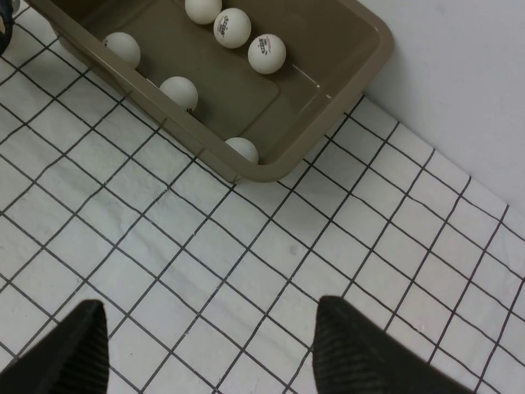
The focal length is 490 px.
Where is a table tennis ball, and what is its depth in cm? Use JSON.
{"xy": [232, 22], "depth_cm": 52.6}
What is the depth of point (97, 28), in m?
0.528
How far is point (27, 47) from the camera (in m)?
0.510
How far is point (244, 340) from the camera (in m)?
0.443
